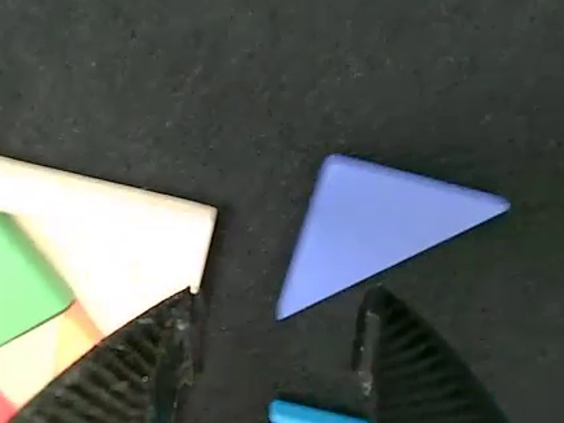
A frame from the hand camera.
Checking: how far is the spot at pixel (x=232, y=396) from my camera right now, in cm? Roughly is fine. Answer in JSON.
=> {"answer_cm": 19}
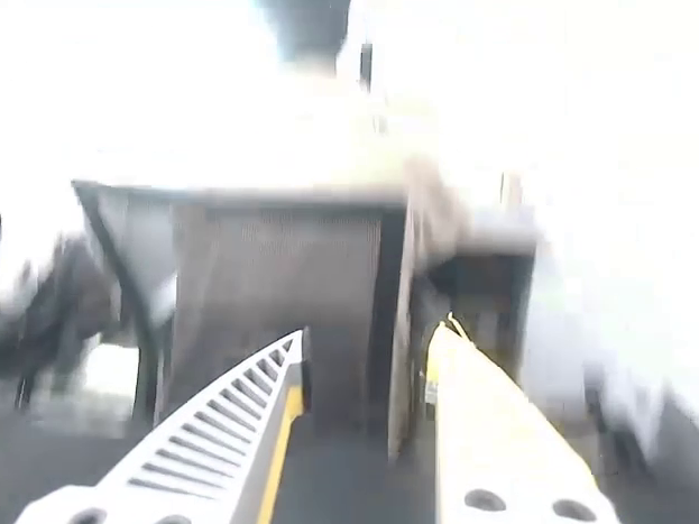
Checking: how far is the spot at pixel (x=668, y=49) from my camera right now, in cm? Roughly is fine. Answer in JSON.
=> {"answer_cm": 93}
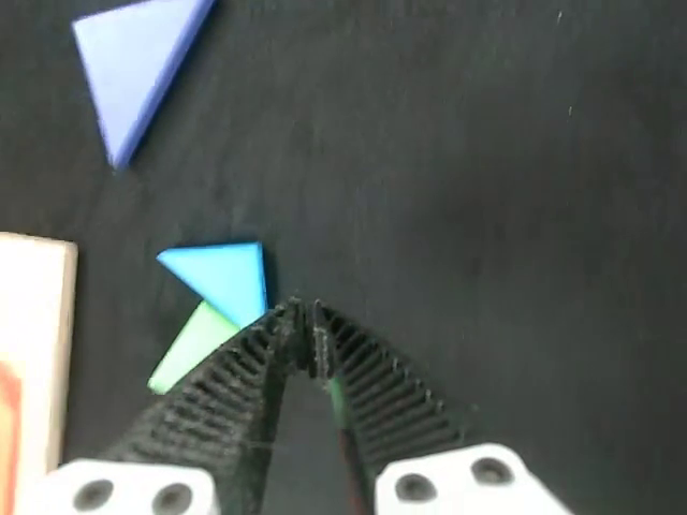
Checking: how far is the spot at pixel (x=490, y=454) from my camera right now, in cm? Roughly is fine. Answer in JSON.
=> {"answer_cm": 8}
